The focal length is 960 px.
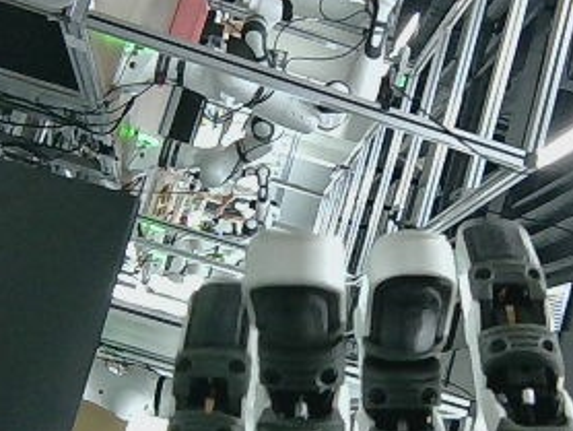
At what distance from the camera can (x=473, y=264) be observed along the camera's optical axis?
199mm

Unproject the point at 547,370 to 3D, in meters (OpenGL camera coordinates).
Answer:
(0.051, -0.030, -0.185)

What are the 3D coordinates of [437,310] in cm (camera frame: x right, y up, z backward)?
(3.3, -2.1, -20.9)

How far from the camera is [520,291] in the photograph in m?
0.20

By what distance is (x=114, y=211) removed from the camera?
651 mm

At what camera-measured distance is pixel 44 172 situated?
25.77 inches

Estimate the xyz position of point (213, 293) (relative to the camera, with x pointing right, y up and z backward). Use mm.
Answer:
(-16, -17, -209)

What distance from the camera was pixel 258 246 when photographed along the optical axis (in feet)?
0.67

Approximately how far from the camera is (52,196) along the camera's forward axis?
25.69 inches

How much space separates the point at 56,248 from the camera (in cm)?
64.7

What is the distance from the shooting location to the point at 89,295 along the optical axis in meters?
0.64

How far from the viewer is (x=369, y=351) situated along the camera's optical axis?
21.3 cm
